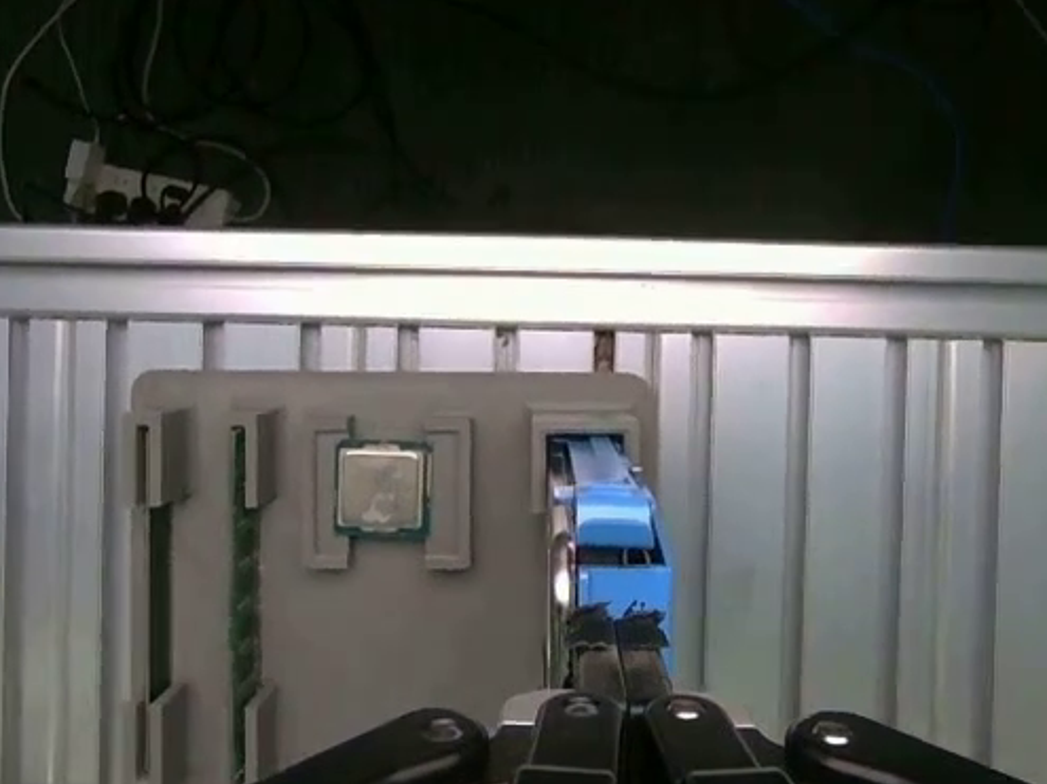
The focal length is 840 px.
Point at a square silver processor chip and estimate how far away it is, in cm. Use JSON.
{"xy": [383, 476], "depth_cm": 31.7}
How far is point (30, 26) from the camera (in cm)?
117.3
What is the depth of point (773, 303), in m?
0.339
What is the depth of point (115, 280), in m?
0.337
